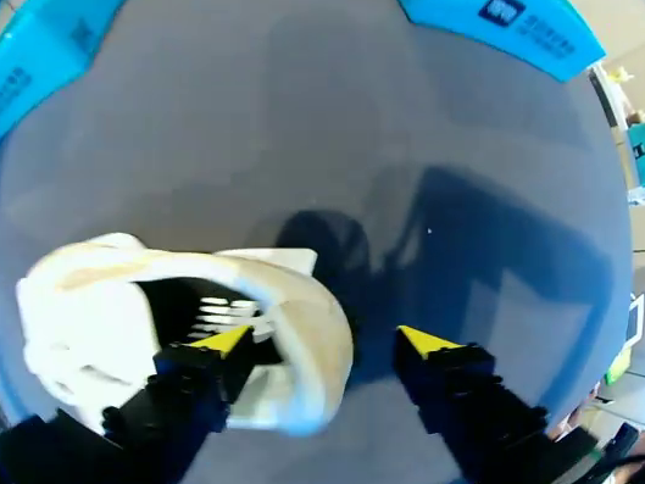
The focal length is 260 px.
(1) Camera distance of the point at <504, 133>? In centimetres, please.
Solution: 21.4
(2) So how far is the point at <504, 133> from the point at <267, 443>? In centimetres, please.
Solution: 39.6
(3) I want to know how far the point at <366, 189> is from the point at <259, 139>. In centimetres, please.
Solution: 9.2
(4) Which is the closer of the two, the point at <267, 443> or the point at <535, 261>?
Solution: point at <267, 443>
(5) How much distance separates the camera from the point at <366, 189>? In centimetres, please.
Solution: 19.3
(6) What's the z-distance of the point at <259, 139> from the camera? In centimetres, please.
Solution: 18.4
